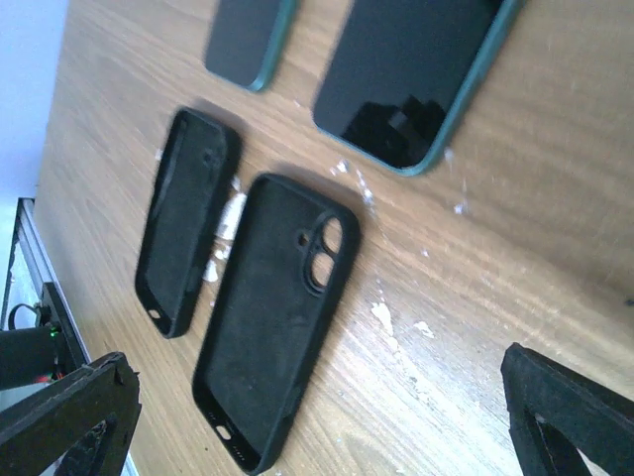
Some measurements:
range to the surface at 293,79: 8.1 inches
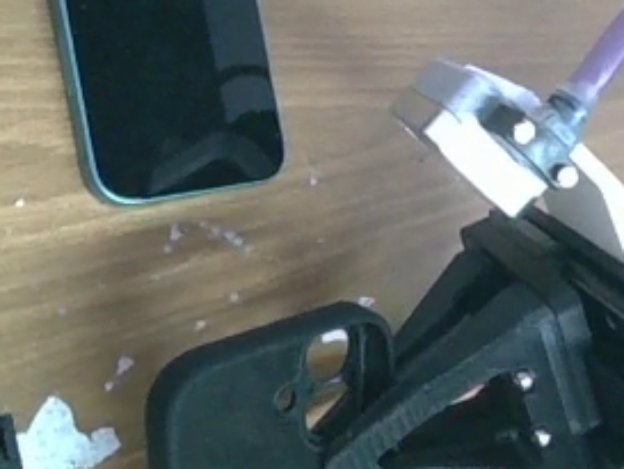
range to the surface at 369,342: 10.3 inches
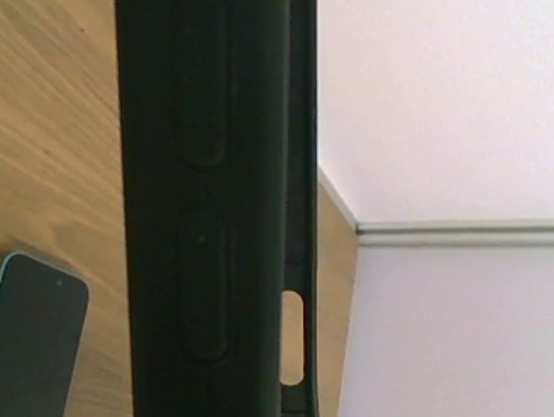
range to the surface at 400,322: 36.1 inches
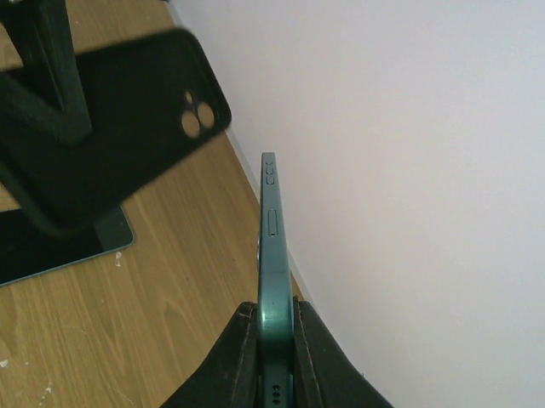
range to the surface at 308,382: 2.2 inches
